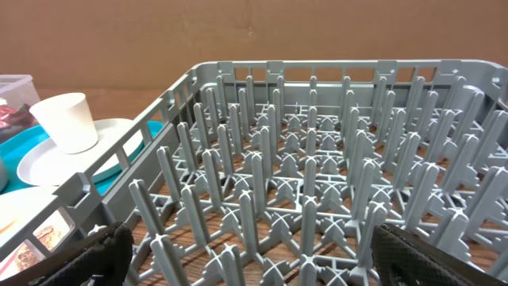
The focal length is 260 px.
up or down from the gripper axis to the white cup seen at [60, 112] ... Down.
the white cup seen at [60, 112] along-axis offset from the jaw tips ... 29.7 cm.
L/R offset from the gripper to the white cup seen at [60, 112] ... Left: 29.2 cm.
